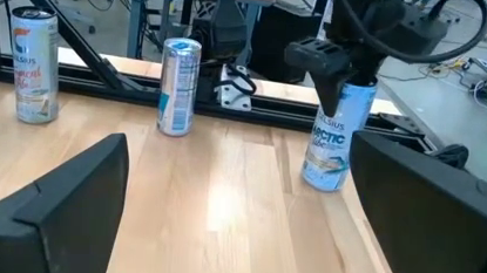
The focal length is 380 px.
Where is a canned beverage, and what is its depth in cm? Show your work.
Location: (182, 49)
Edges: (175, 135), (183, 38)
Size in pixels = sqrt((183 - 175)^2 + (135 - 38)^2) = 97 px
True size ≈ 14.0 cm
Distance = focal length * true size / size in pixels = 380 * 14.0 / 97 = 54.8 cm
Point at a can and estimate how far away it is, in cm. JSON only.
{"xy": [325, 170], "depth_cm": 48.7}
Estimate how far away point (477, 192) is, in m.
0.070
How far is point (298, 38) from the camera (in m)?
2.614
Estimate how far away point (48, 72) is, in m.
0.510
